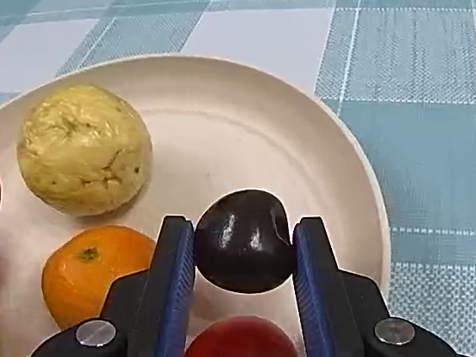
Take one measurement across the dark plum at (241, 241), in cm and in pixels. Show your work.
Physical size ≈ 2.5 cm
Edges: (233, 192), (250, 294)
Size in the image = √((250 − 233)² + (294 − 192)²) = 103 px
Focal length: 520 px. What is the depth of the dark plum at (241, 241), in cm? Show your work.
Distance from the camera = focal length × physical size ÷ size in the image = 520 × 2.5 ÷ 103 = 12.6 cm
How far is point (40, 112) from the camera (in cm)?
17.5
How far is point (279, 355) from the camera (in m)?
0.117
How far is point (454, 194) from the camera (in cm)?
17.3
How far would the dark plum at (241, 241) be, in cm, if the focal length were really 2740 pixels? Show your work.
Distance from the camera = focal length × physical size ÷ size in the image = 2740 × 2.5 ÷ 103 = 66.5 cm
